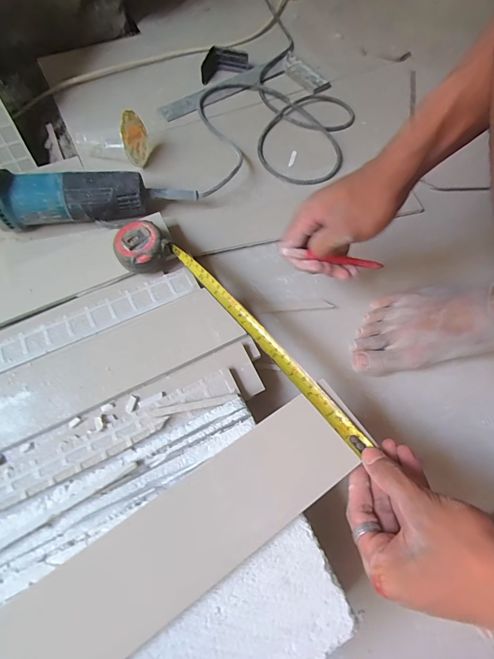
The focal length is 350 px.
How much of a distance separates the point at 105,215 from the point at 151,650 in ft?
1.546

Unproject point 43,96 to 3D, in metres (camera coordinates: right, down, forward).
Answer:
(-0.357, -0.407, 0.609)

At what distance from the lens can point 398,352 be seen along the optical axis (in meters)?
0.410

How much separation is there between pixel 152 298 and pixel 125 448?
0.170 meters

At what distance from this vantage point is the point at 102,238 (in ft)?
1.509

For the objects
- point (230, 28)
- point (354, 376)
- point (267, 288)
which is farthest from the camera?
point (230, 28)

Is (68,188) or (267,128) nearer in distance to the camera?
(68,188)

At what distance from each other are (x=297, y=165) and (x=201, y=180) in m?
0.159

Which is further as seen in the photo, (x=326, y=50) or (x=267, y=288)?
(x=326, y=50)

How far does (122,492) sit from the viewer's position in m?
0.298

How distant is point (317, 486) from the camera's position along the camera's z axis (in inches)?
11.65

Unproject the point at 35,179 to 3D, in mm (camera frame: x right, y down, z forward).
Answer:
(-276, -196, 454)

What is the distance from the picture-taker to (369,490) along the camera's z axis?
294 millimetres

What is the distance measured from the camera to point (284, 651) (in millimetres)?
257

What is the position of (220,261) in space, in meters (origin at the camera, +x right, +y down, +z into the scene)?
(-0.037, -0.096, 0.488)

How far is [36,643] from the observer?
0.825 feet

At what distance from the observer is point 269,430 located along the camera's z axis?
318mm

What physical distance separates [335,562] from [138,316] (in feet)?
1.088

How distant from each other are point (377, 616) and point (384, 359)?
251 mm

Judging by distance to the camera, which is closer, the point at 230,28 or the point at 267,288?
the point at 267,288

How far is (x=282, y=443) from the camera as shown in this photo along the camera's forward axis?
313 mm

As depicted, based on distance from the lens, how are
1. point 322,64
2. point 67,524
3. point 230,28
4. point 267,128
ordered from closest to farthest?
1. point 67,524
2. point 267,128
3. point 322,64
4. point 230,28

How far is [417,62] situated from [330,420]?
0.798 metres
